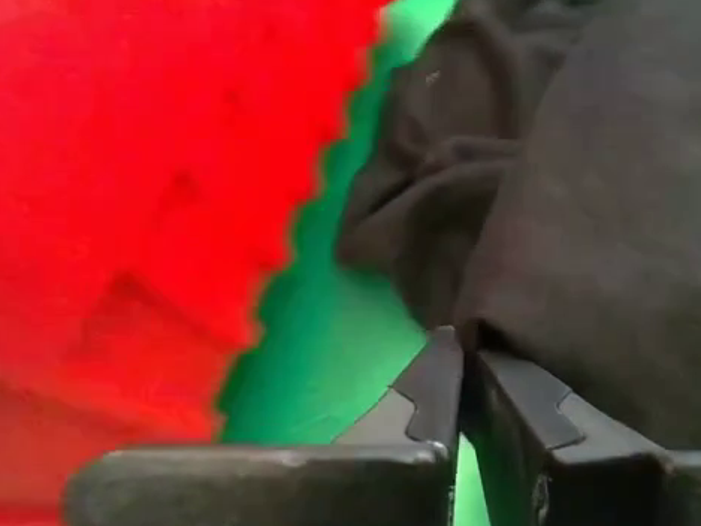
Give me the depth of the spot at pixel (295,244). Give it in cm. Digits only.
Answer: 22.3
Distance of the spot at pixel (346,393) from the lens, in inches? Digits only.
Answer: 7.1
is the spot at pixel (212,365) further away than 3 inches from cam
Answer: yes
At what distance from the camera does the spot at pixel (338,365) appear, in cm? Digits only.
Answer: 18.8
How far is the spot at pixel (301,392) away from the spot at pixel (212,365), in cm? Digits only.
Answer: 3.9
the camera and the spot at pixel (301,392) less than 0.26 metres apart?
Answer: yes
